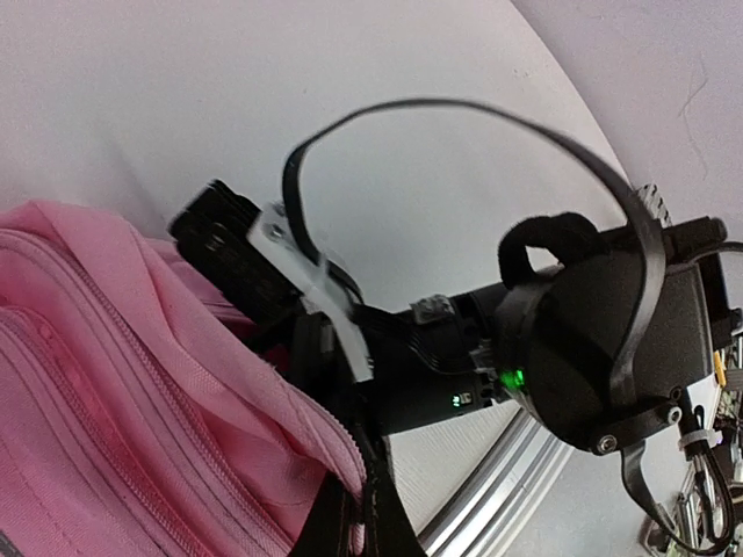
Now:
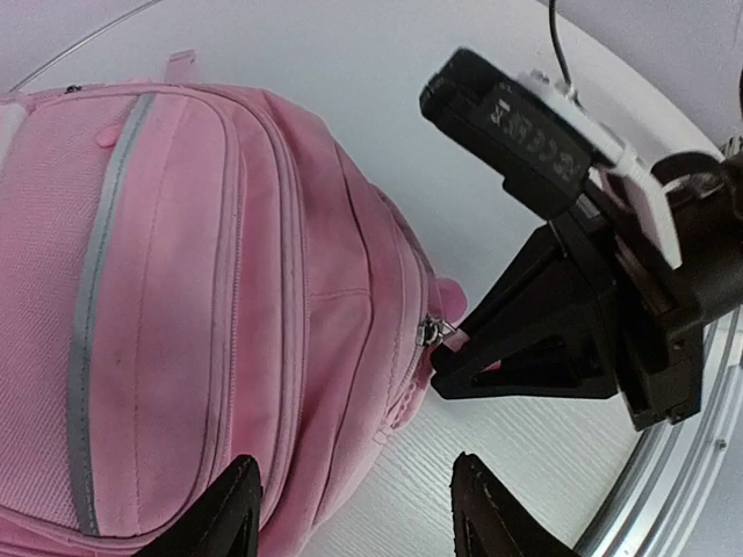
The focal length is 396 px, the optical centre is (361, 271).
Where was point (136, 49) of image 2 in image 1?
out of view
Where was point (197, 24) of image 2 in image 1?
out of view
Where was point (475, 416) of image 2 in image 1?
hidden
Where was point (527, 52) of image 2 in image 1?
[505, 66]
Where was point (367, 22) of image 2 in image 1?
out of view
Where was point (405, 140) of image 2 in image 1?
[397, 121]
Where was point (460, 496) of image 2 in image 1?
on the gripper
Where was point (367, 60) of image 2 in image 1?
[376, 37]
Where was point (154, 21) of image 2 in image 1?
out of view
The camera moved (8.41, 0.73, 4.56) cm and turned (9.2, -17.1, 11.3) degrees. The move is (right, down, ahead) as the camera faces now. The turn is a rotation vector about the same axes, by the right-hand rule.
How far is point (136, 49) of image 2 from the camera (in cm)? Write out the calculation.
In image 1: out of view, so can't triangulate
Depth by eye ≈ 35.0 cm
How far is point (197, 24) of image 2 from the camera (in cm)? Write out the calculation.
In image 1: out of view, so can't triangulate
Depth by eye ≈ 37.1 cm
